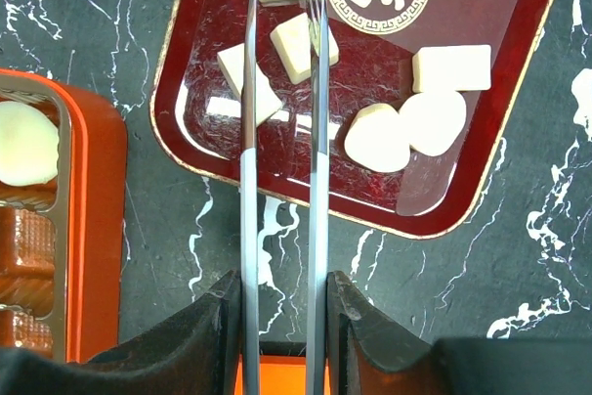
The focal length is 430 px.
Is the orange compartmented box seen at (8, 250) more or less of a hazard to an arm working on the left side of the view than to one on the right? more
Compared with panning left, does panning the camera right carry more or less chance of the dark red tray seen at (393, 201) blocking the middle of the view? more
